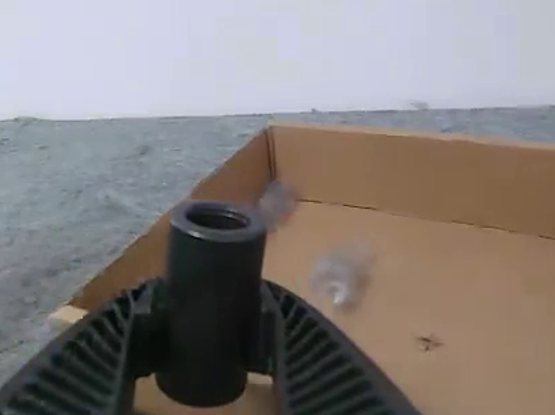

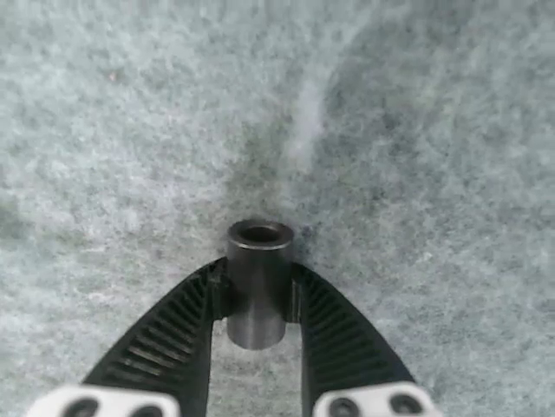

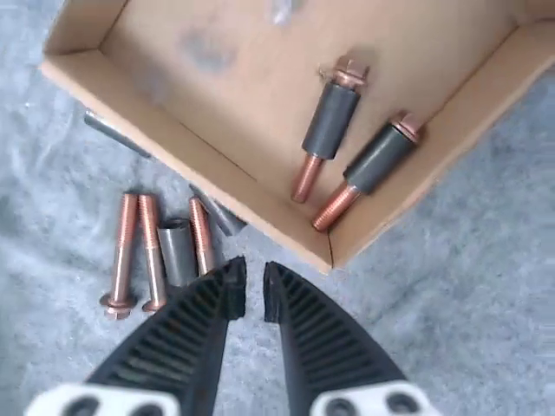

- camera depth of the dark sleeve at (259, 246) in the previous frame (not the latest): 4.1 inches.
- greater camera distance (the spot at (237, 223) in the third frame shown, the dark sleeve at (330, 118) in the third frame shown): The spot at (237, 223) in the third frame shown.
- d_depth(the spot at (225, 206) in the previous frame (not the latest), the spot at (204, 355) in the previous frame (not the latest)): 1.0 inches.
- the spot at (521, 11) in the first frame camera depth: 13.1 inches.
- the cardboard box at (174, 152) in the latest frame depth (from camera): 6.7 inches.
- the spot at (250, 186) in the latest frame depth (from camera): 7.7 inches.
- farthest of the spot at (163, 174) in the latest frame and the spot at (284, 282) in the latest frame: The spot at (163, 174) in the latest frame.
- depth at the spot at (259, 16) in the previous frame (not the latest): 3.9 inches.
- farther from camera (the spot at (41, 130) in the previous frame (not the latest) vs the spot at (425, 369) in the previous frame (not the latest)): The spot at (425, 369) in the previous frame (not the latest).
